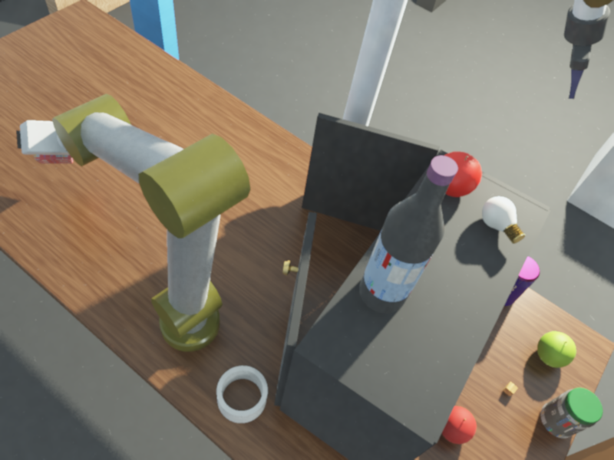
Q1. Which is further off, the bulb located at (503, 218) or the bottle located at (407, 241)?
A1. the bulb

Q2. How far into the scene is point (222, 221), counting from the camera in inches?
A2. 49.1 inches

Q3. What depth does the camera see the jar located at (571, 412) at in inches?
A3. 38.2 inches

